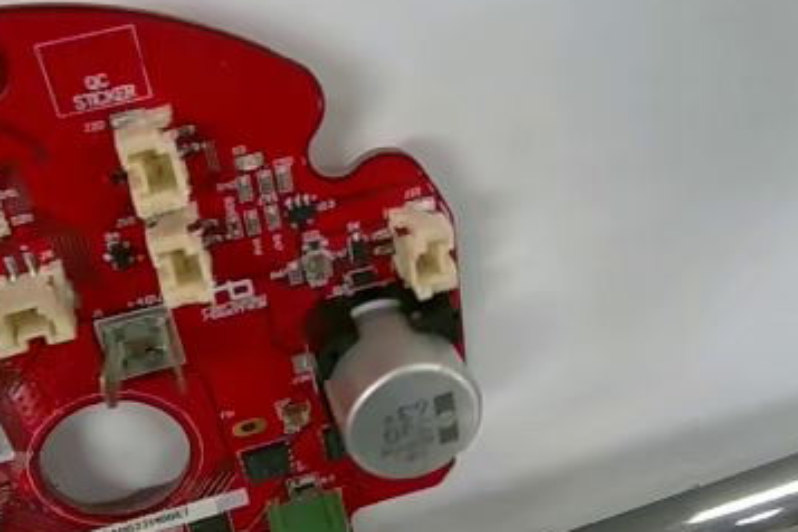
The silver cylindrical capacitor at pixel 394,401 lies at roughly 3.6 inches from the camera.
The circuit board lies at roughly 3.4 inches from the camera.
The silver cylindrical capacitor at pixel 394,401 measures 0.6 inches across.
